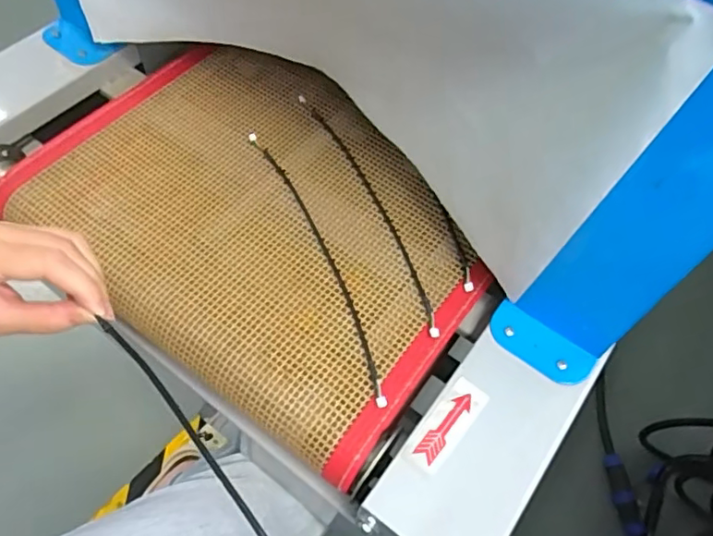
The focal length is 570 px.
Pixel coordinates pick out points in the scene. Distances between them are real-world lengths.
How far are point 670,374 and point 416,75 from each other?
3.487 feet

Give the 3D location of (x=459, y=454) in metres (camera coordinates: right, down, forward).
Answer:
(0.068, 0.123, 0.379)

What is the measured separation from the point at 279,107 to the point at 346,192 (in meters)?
0.121

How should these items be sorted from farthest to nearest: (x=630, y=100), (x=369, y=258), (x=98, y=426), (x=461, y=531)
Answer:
(x=98, y=426) > (x=369, y=258) > (x=461, y=531) > (x=630, y=100)

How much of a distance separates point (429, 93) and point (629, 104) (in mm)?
156

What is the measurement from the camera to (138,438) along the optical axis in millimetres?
1072

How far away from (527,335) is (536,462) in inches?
3.58

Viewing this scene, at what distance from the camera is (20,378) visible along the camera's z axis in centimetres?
105.1

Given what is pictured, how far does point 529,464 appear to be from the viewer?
1.234 feet

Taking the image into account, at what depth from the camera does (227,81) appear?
22.24 inches

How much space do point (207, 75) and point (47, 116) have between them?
156 millimetres

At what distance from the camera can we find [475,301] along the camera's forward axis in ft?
1.486

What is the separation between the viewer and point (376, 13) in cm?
36.8

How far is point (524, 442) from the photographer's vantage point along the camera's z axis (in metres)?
0.384

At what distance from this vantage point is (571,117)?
12.21 inches

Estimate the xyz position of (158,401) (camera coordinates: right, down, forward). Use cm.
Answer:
(-37.8, 25.5, 109.3)

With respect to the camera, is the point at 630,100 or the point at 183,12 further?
the point at 183,12

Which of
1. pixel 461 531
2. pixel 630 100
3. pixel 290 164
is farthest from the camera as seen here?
pixel 290 164

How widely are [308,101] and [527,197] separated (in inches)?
10.59

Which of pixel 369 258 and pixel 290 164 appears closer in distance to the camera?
pixel 369 258

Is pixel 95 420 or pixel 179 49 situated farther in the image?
pixel 95 420

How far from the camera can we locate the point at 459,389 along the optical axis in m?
0.399

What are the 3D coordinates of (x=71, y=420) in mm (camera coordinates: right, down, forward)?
(-529, 284, 1062)
